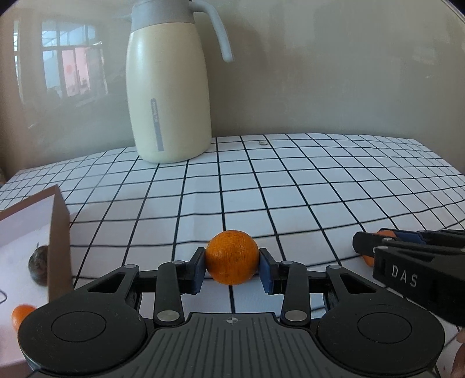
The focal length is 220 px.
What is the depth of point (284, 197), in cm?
24.0
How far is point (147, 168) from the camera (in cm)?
31.3
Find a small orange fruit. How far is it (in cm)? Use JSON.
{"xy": [231, 253], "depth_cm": 12.8}
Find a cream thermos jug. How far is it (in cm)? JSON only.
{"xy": [167, 84], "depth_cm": 25.2}
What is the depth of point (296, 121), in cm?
41.7
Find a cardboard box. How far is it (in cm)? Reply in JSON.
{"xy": [46, 215], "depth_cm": 19.6}
